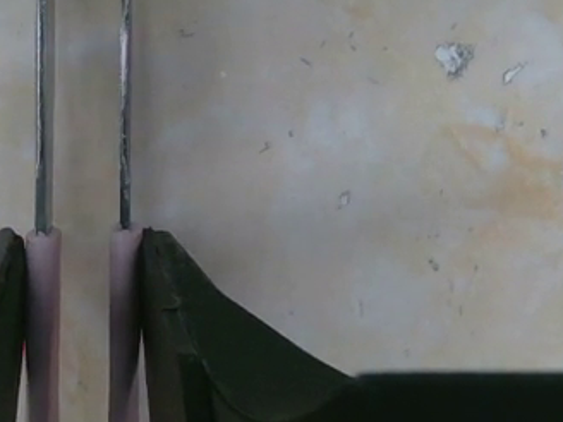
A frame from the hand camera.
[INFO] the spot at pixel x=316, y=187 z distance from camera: 17.3cm
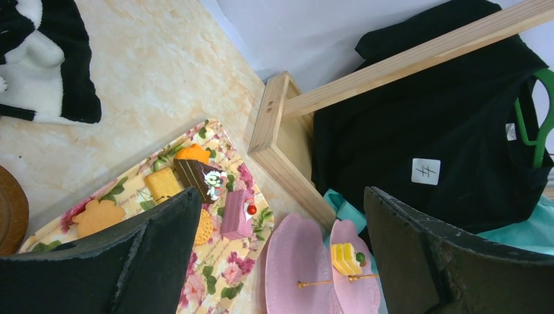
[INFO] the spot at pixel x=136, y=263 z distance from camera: 8.4cm
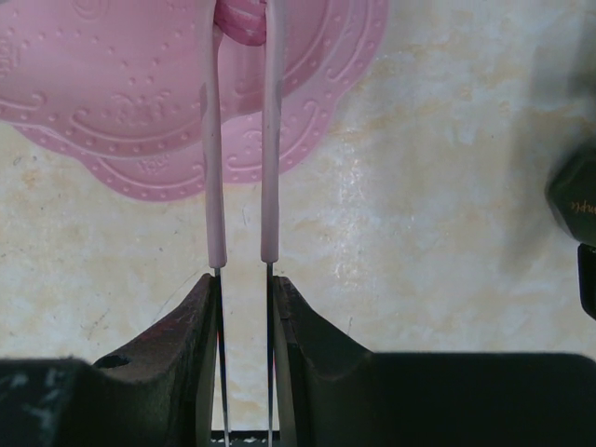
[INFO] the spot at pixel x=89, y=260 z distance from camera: 28.5cm
